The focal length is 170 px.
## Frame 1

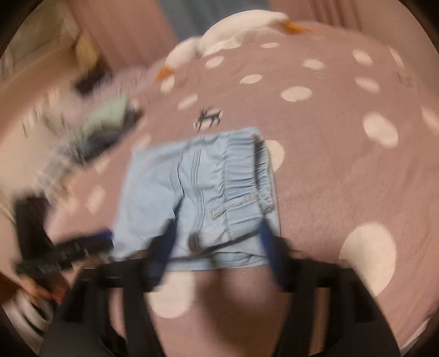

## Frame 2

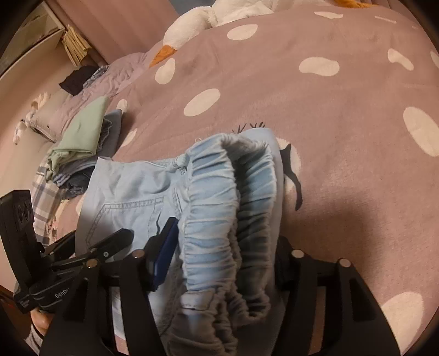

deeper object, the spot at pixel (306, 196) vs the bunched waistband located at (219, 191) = spot at pixel (306, 196)
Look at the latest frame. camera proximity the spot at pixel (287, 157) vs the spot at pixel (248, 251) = spot at pixel (248, 251)
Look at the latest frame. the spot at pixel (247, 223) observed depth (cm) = 9.3
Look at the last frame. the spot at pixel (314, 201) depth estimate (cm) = 11.3
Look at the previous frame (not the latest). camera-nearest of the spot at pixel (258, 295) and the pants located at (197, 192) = spot at pixel (258, 295)
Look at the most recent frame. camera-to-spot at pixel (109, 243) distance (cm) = 11.6
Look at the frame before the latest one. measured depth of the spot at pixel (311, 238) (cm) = 13.4
